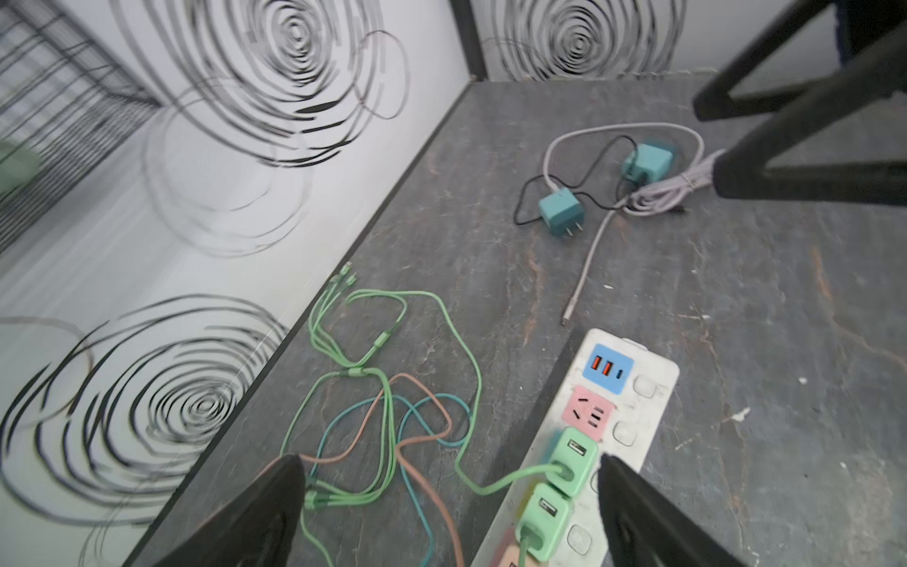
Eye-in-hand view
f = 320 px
Is `depth(the teal plug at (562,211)) - depth(the green connector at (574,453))` positive or negative? positive
With pixel x growing to the right, is the gripper's x-coordinate smaller or larger than the green connector's in the camera image? smaller
Would `dist(the green connector) < dist(the teal plug)` evaluate to true, with dist measured from the camera? yes
